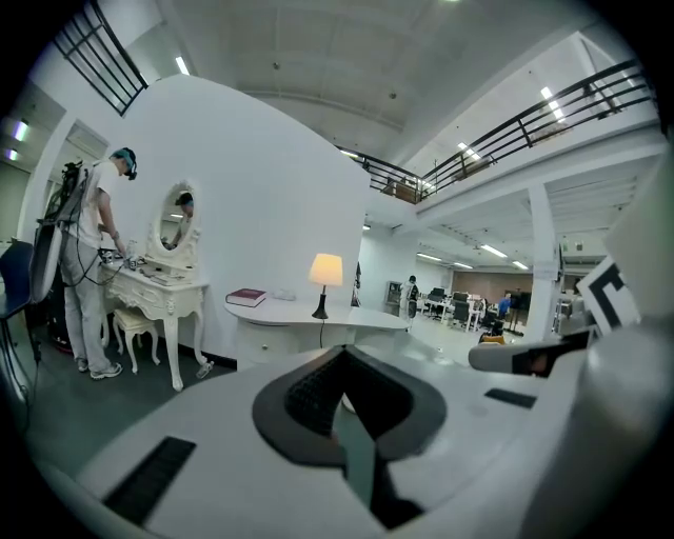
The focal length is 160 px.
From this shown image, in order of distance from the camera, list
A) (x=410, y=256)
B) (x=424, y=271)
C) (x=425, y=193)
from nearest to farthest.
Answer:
1. (x=425, y=193)
2. (x=410, y=256)
3. (x=424, y=271)

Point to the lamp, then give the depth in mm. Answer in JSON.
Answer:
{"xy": [324, 273], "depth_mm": 826}

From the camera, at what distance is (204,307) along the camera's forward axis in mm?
1113

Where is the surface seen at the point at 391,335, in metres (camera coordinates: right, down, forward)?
(0.352, 0.436, 0.974)

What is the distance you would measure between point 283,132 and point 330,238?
1.16m

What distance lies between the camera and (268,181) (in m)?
1.21

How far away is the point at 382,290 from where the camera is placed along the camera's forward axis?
14.373 feet

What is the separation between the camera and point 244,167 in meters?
1.16

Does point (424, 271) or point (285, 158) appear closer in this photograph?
point (285, 158)

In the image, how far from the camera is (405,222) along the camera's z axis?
3416 mm

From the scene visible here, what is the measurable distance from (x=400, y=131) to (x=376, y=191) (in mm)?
3096

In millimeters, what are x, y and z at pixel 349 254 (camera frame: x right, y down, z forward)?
(100, -131, 1387)

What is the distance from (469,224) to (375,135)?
408.6cm

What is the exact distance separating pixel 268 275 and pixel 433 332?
4567mm

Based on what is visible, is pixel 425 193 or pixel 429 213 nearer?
pixel 429 213

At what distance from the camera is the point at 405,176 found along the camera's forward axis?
3.43 metres

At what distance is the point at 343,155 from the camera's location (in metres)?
1.35

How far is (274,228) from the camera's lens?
123.8 centimetres
